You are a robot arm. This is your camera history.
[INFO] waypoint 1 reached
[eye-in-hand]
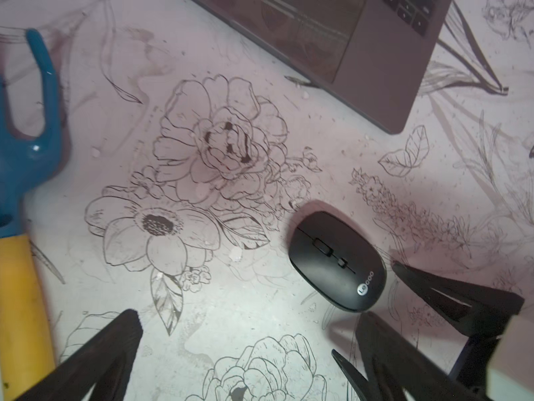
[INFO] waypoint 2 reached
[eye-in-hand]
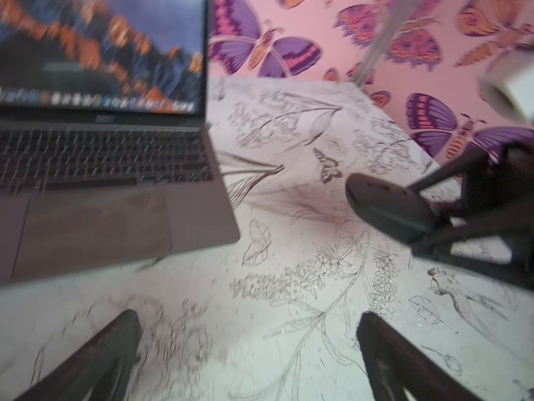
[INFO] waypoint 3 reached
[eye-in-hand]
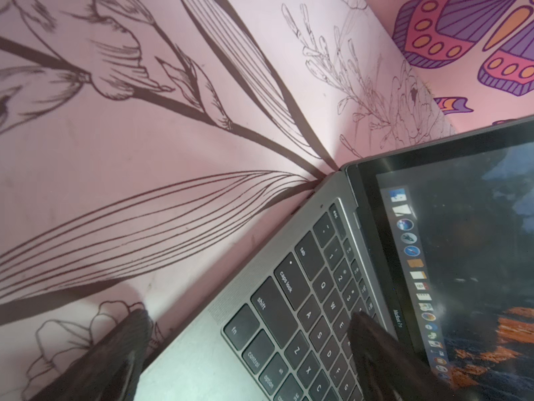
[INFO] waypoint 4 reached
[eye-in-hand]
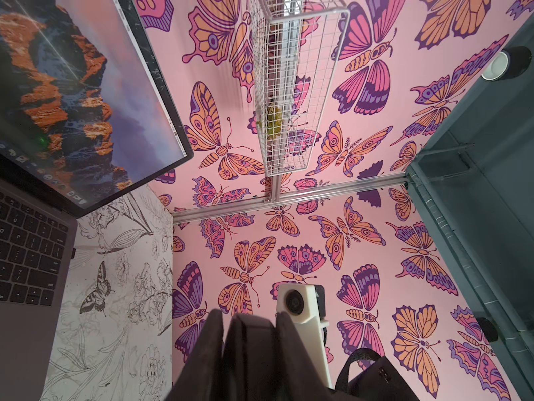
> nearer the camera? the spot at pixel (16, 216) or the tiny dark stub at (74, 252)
the spot at pixel (16, 216)
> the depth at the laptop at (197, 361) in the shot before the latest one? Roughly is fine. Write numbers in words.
ten centimetres
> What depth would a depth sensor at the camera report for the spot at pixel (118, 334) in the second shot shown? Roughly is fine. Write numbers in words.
seven centimetres
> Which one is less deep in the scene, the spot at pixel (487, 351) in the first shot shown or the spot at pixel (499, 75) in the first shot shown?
the spot at pixel (487, 351) in the first shot shown
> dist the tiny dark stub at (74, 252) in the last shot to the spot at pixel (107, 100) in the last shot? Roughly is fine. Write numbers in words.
twenty-three centimetres
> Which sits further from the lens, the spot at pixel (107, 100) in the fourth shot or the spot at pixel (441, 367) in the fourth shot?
the spot at pixel (441, 367) in the fourth shot
